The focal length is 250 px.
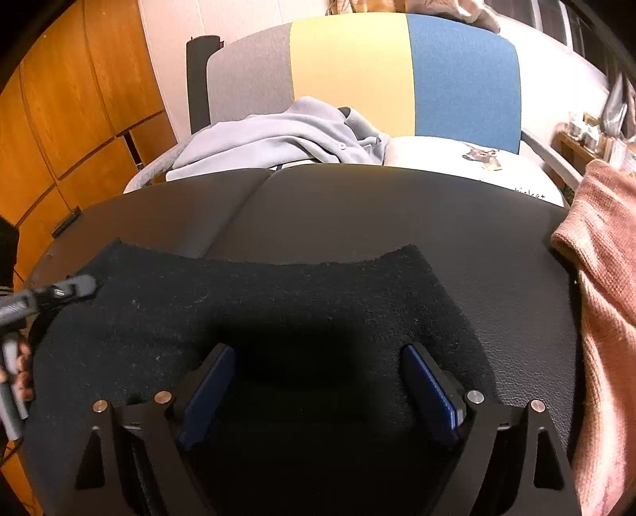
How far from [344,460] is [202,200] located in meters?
0.321

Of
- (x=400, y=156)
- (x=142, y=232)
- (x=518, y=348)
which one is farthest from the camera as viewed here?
(x=400, y=156)

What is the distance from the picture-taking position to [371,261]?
17.6 cm

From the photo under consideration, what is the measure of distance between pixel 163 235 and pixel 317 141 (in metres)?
0.439

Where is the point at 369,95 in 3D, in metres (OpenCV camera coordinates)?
(0.161, -0.565, 0.583)

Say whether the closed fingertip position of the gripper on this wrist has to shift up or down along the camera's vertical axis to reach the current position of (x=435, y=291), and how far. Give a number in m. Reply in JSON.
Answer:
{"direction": "up", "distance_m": 0.028}

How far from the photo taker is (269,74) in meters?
0.607

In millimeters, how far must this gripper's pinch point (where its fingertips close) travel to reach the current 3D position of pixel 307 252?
89

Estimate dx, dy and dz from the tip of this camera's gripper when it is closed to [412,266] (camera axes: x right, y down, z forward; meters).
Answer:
(0.067, -0.046, 0.035)

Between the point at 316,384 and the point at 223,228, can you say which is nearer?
the point at 316,384

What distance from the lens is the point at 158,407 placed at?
0.061m

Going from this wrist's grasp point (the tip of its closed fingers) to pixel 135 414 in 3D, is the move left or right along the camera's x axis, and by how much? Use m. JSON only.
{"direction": "left", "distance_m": 0.061}

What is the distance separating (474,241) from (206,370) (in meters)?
0.216

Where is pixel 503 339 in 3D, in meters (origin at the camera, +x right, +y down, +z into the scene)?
(0.122, 0.039, 0.122)

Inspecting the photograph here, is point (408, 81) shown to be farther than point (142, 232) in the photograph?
Yes

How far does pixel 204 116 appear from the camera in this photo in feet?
2.650

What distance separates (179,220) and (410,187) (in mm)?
279

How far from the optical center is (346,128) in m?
0.569

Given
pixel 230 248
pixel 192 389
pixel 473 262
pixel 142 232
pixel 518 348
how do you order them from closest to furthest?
pixel 192 389 → pixel 518 348 → pixel 473 262 → pixel 230 248 → pixel 142 232

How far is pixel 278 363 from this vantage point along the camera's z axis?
12.3cm

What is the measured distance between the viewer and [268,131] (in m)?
0.548

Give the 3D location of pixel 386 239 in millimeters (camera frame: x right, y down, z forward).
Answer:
(57, -32, 194)

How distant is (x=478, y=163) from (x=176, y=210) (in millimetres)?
601

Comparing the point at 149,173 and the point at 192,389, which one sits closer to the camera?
the point at 192,389

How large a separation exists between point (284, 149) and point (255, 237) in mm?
414

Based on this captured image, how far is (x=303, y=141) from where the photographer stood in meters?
0.523

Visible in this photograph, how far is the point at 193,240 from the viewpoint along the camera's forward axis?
235 millimetres
